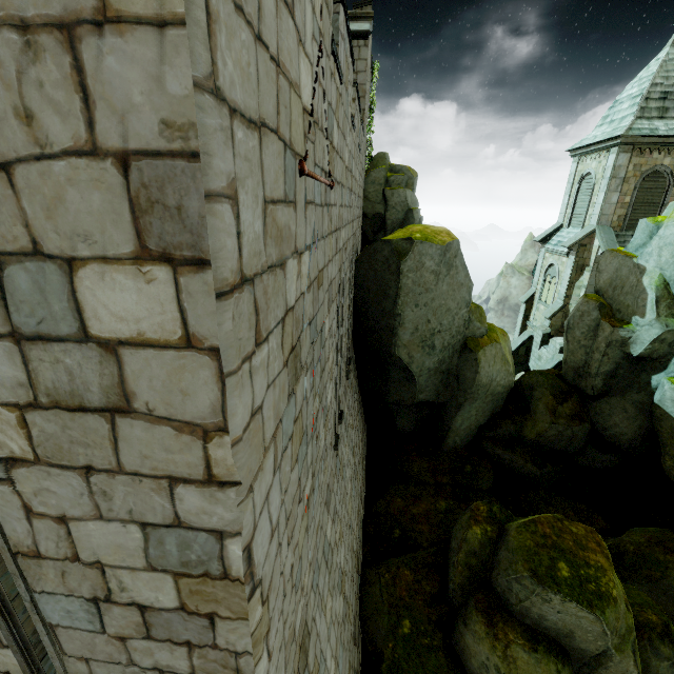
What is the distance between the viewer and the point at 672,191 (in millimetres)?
19938

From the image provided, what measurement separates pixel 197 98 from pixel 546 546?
30.2 feet

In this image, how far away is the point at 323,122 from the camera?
3.39 metres

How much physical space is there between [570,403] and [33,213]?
15.3 metres

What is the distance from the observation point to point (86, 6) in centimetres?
102

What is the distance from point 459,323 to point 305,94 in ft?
33.4

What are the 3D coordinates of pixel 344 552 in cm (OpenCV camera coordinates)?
(18, 478, 748)

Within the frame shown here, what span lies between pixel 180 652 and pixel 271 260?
2.64 meters

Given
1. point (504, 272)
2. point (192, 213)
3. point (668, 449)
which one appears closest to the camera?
point (192, 213)

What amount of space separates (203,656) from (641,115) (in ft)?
95.0

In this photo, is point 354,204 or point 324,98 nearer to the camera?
point 324,98

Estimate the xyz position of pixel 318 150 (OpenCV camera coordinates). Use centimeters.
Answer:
(-18, -179, 323)

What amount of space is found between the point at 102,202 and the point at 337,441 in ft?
22.4

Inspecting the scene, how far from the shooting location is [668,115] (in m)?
19.1

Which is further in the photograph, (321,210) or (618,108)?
(618,108)

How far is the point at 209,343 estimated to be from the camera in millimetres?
1388

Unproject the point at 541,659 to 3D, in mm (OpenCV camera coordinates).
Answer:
(3782, 5960, 6223)

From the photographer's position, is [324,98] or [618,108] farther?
[618,108]

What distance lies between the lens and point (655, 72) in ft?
62.6

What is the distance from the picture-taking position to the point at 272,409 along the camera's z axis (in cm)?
216

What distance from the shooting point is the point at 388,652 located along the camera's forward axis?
7.25 meters

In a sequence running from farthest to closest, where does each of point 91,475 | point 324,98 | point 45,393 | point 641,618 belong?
point 641,618
point 324,98
point 91,475
point 45,393

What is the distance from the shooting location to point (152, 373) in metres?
1.48
